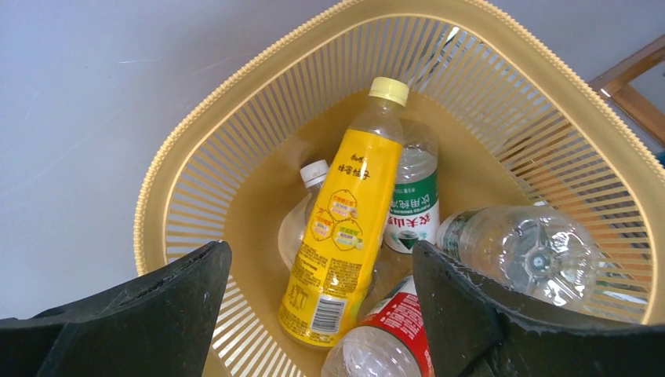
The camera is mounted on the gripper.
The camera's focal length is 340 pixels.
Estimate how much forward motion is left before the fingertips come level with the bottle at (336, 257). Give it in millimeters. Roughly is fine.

Approximately 52 millimeters.

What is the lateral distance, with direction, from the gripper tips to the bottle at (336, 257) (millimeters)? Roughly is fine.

Approximately 6 millimeters right.

